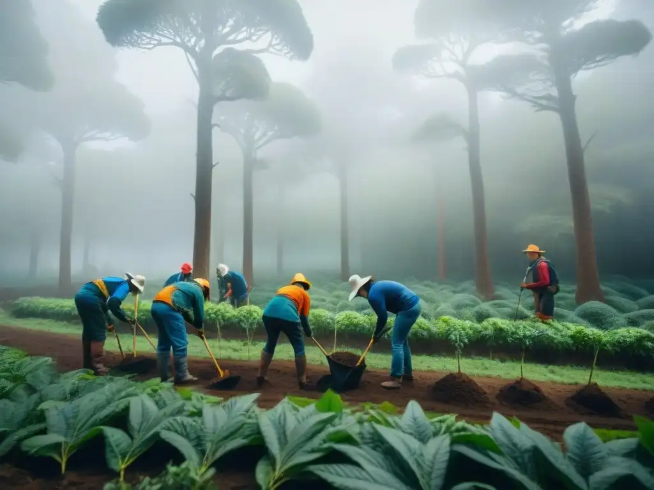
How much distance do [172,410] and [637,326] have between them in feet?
15.2

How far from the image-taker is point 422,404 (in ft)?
8.70

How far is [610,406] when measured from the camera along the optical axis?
2.44 m

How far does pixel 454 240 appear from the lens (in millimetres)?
6137

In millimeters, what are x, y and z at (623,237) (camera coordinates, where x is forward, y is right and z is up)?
(4520, 4097, 110)

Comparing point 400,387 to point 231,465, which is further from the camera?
point 400,387

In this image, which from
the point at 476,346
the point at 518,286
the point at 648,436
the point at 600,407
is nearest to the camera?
the point at 648,436

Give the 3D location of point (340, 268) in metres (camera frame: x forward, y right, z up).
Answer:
(6.24, 0.26, -0.46)

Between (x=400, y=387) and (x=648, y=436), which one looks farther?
(x=400, y=387)

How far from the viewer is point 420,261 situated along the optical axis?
6418 mm

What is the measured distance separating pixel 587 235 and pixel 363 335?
3.34 m

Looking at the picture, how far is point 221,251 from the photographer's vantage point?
710cm

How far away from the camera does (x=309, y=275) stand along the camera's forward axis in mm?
6660

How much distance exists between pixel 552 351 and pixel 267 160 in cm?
582

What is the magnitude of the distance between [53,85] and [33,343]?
4.44 meters

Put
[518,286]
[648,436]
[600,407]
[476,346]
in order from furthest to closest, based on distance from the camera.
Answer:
[518,286]
[476,346]
[600,407]
[648,436]

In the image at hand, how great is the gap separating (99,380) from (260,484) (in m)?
1.47

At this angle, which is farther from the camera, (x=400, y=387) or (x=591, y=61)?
(x=591, y=61)

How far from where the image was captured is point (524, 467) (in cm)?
94

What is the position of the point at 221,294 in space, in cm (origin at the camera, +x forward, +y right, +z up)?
(562, -181, -85)

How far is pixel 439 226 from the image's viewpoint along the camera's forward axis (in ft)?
20.5

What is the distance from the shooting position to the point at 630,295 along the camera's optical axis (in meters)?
4.26

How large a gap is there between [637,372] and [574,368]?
20.0 inches
